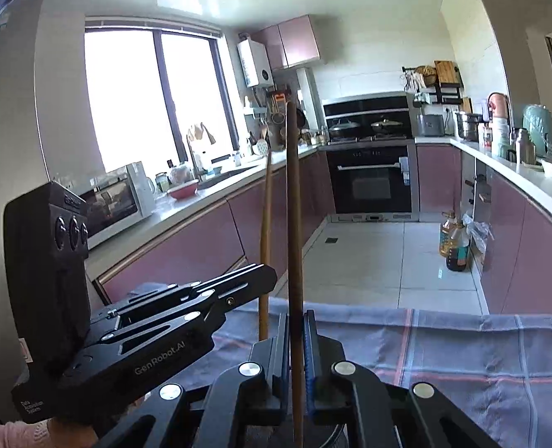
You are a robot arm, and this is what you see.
What depth does the camera see the darker brown chopstick at pixel [293, 228] at? Tell me briefly.
The range from the camera to the darker brown chopstick at pixel [293, 228] is 11 centimeters.

what depth is pixel [395, 210] at
Tell me briefly.
Pixel [395, 210] appears at a camera distance of 225 centimeters.

If I'm looking through this camera, how far away is pixel [446, 340]? Tell me briefly.
Pixel [446, 340] lies at roughly 24 centimeters from the camera.

